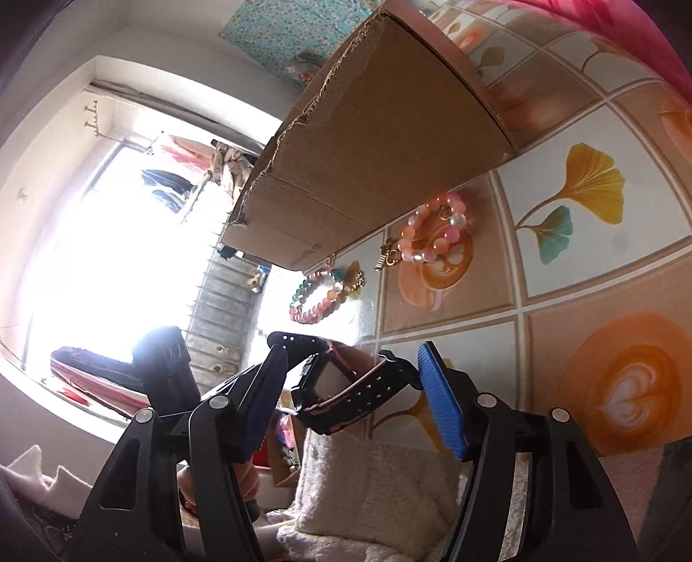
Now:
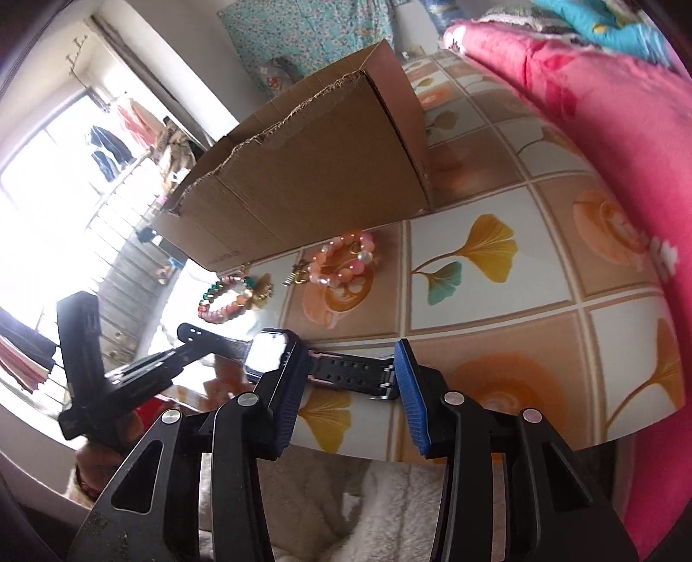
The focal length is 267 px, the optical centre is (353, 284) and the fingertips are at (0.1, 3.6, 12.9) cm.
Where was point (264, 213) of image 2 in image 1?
[334, 199]
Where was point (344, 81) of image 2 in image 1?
[368, 28]
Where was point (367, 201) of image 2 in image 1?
[443, 158]
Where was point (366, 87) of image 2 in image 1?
[396, 28]
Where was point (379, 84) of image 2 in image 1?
[409, 22]
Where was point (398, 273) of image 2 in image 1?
[499, 232]
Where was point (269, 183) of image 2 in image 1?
[328, 167]
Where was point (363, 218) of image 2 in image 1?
[444, 178]
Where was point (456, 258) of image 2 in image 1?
[560, 202]
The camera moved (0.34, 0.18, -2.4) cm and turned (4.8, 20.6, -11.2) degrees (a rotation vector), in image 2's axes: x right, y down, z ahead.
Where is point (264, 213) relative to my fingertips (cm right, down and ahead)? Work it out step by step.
In image 1: (334, 199)
Lens distortion: too large to triangulate
Depth: about 21.1 cm
Right of the camera: about -7.5 cm
Down from the camera: about -6.0 cm
Offset = (right, down, depth) - fingertips = (-7.5, -6.0, 21.1) - (0.1, 3.6, 12.9) = (-7.6, -9.6, 8.2) cm
Between the fingers? no
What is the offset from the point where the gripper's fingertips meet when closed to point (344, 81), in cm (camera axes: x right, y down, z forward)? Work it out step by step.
In image 1: (368, 28)
Lens distortion: too large to triangulate
Depth: about 11.0 cm
Right of the camera: about -0.5 cm
Down from the camera: about -10.7 cm
Offset = (right, down, depth) - fingertips = (-0.5, -10.7, 11.0) - (0.1, 3.6, 12.9) = (-0.6, -14.3, -1.9) cm
Between the fingers? no
